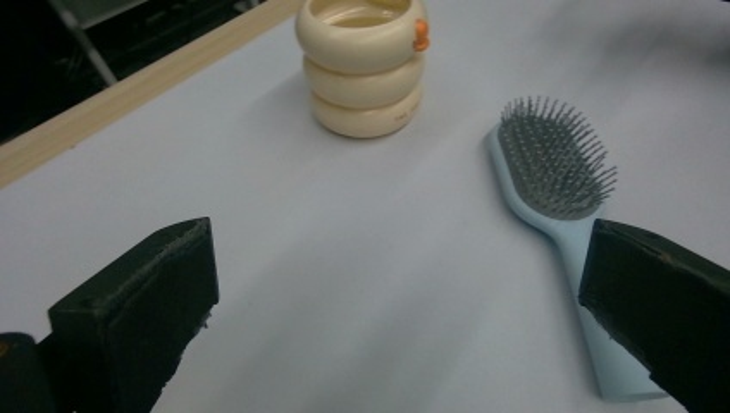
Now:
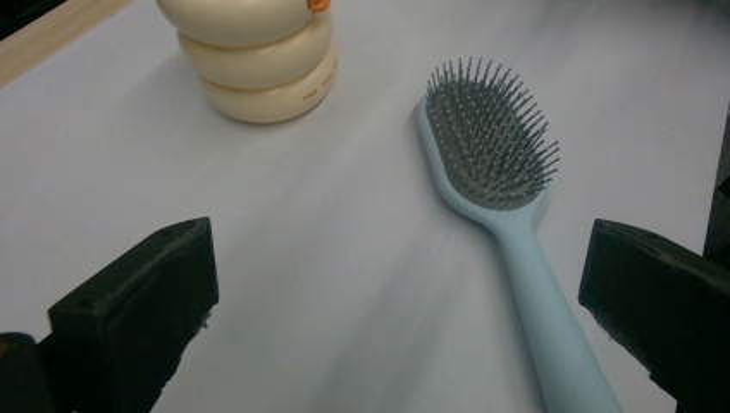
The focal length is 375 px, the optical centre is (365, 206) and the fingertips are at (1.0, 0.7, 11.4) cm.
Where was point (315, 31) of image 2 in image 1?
[413, 67]
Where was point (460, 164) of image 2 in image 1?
[527, 179]
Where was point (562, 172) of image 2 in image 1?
[619, 192]
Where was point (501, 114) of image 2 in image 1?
[566, 141]
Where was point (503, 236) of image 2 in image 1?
[563, 243]
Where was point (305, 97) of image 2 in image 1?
[396, 118]
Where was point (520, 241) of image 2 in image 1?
[578, 247]
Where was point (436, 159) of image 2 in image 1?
[505, 175]
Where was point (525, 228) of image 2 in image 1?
[584, 236]
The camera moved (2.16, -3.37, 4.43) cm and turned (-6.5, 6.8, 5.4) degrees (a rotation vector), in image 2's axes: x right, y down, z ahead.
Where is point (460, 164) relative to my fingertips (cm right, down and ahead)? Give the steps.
Match in image 1: (527, 179)
Lens distortion: small
Without the rotation = (527, 179) rotated by (6.5, -6.8, -5.4) degrees = (474, 125)
Parallax in y = 125 - 164 = -39 px
Pixels from centre = 125 - 206 = -81 px
Depth = (focal length * move down - pixels from centre * move ahead) / parallax = (375 * (-3.37) - (-81) * 4.43) / (-39) = (-1263.75 - (-358.83)) / (-39) = -904.92 / (-39) = 23.2 cm
Right of the camera = (x - centre x) * depth / focal length = (460 - 365) * 23.2 / 375 = 5.9 cm
Down from the camera = (y - centre y) * depth / focal length = (164 - 206) * 23.2 / 375 = -2.6 cm
Offset = (right, down, depth) - fingertips = (5.9, -2.6, 23.2) - (1.0, 0.7, 11.4) = (4.9, -3.3, 11.8) cm
Between the fingers? no
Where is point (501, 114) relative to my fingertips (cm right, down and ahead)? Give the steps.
Match in image 1: (566, 141)
Lens distortion: small
Without the rotation = (566, 141) rotated by (6.5, -6.8, -5.4) degrees = (508, 85)
Parallax in y = 85 - 114 = -29 px
Pixels from centre = 85 - 206 = -121 px
Depth = (focal length * move down - pixels from centre * move ahead) / parallax = (375 * (-3.37) - (-121) * 4.43) / (-29) = (-1263.75 - (-536.03)) / (-29) = -727.72 / (-29) = 25.1 cm
Right of the camera = (x - centre x) * depth / focal length = (501 - 365) * 25.1 / 375 = 9.1 cm
Down from the camera = (y - centre y) * depth / focal length = (114 - 206) * 25.1 / 375 = -6.2 cm
Offset = (right, down, depth) - fingertips = (9.1, -6.2, 25.1) - (1.0, 0.7, 11.4) = (8.1, -6.9, 13.7) cm
Between the fingers? no
